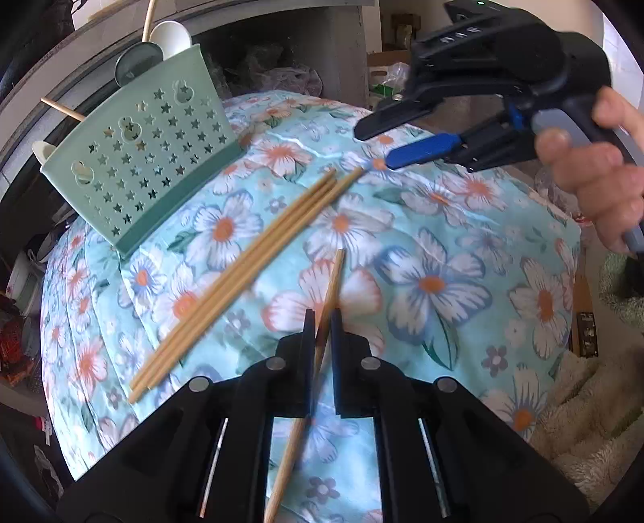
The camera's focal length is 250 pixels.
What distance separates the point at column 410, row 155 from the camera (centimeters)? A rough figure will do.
The camera is separated from the point at column 410, row 155 by 16 centimeters.

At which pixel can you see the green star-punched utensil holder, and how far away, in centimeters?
column 149, row 160, 18 centimeters

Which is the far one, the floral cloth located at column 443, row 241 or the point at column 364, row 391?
Of the pair the floral cloth located at column 443, row 241 and the point at column 364, row 391, the one farther out is the floral cloth located at column 443, row 241.

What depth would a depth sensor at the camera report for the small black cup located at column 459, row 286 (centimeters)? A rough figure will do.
I can't tell, because I don't see any small black cup.

